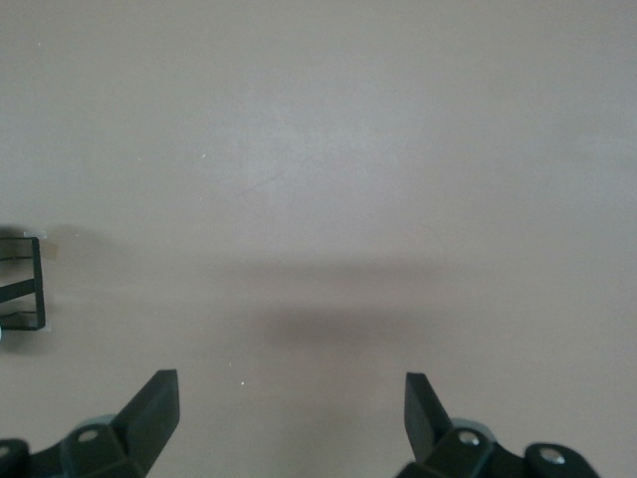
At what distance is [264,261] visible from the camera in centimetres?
53.9

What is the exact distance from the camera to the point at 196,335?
0.550 metres

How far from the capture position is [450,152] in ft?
1.720

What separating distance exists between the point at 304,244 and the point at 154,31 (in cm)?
34.5

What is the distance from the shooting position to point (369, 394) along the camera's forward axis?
56.3 centimetres

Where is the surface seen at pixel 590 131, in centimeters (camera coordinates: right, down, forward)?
(37.0, -14.9, 52.3)

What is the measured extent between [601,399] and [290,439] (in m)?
0.467

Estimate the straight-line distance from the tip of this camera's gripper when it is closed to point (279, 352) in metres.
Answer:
0.406

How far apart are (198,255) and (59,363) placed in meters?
0.262

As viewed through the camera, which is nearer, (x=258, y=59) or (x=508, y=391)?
(x=258, y=59)

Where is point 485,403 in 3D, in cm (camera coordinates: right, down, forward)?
(24.3, 24.2, 56.6)

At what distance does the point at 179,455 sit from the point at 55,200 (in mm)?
410

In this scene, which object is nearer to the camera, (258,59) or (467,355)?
(258,59)

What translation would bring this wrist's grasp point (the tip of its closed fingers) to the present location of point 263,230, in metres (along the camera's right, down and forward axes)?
(-0.069, -0.074, 0.370)

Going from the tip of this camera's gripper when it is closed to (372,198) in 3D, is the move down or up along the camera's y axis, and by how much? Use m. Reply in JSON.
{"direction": "up", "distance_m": 0.117}

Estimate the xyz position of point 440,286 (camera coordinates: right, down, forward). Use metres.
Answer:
(0.169, 0.065, 0.545)

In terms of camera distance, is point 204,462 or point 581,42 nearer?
point 581,42

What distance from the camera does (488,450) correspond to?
0.326ft

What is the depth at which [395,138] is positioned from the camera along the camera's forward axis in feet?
1.712

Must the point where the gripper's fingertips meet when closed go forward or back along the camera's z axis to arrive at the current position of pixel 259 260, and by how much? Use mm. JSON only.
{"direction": "forward", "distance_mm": 375}

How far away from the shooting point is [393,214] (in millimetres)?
533

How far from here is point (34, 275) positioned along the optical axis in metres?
0.532

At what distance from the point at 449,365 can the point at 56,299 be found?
572 millimetres

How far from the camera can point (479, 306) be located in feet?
1.802

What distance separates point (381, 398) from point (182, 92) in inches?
20.21
